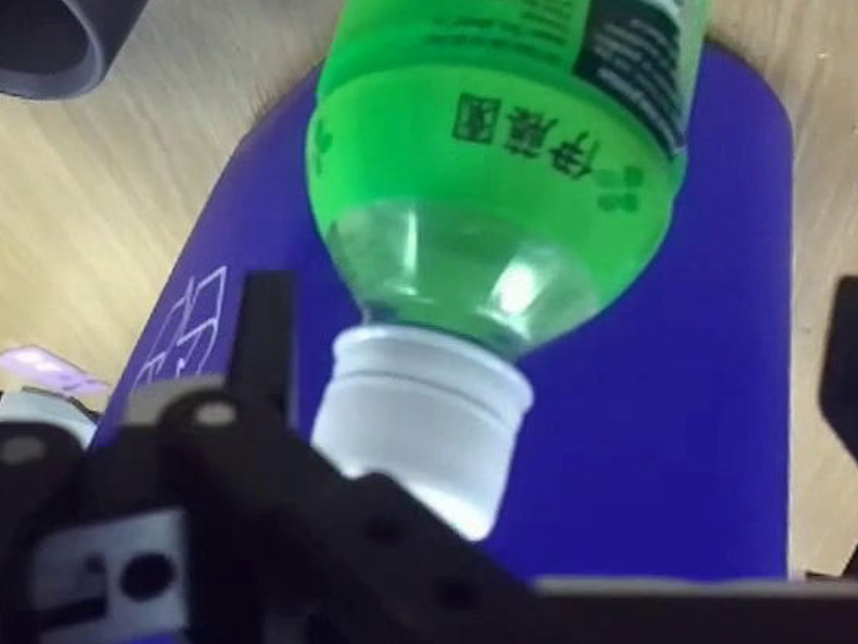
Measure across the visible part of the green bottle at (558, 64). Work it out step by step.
Actual size ~ 6.1 cm
Opposite edges: (340, 23), (690, 89)
Apparent size = sqrt((690 - 340)**2 + (89 - 23)**2) = 356 px
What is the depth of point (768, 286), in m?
0.339
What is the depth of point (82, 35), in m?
0.363
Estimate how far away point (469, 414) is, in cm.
17.1
